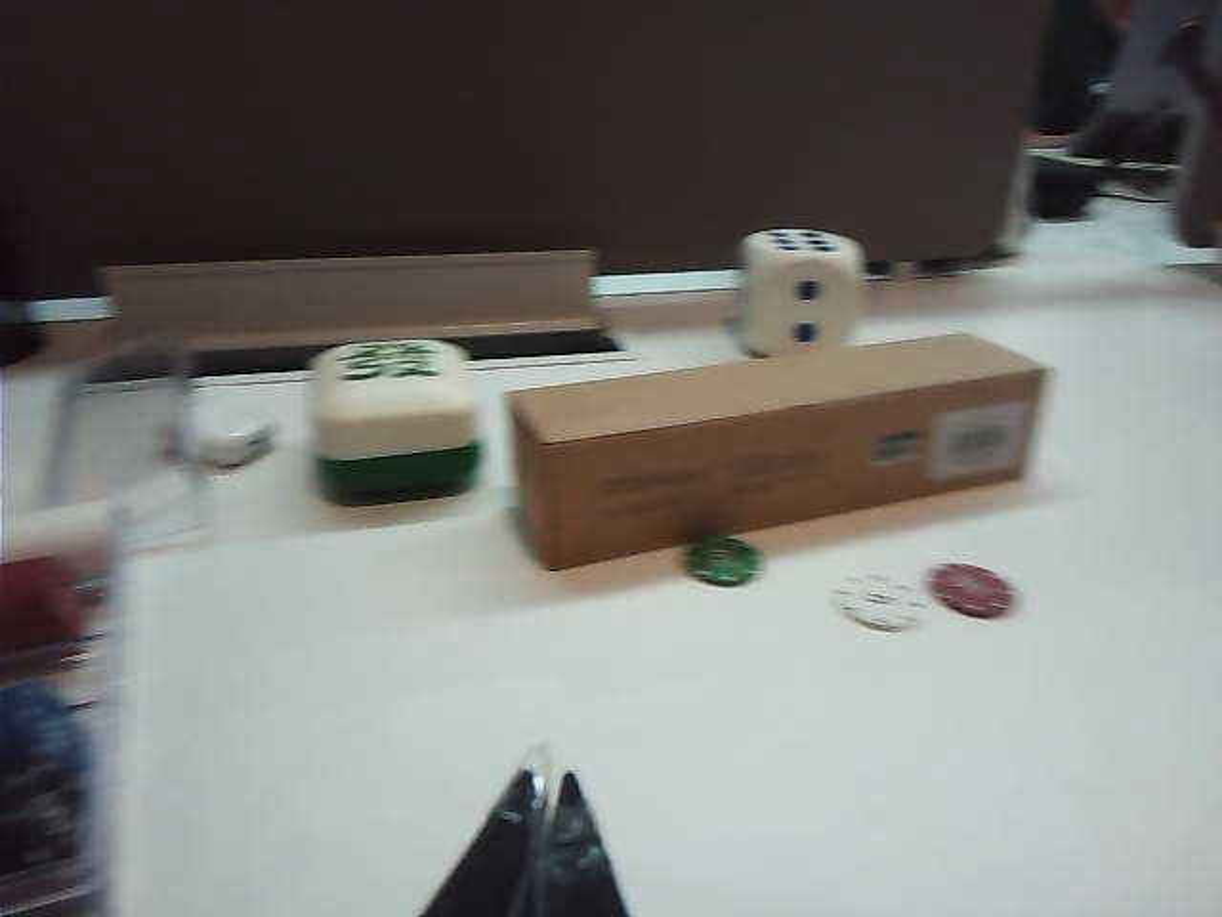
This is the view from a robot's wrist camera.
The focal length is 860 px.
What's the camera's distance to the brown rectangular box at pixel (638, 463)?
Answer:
~400 mm
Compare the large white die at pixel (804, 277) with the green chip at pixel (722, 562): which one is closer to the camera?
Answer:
the green chip
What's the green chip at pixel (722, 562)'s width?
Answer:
~36 mm
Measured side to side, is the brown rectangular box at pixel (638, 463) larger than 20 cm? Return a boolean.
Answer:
false
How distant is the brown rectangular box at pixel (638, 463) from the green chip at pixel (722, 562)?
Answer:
~64 mm
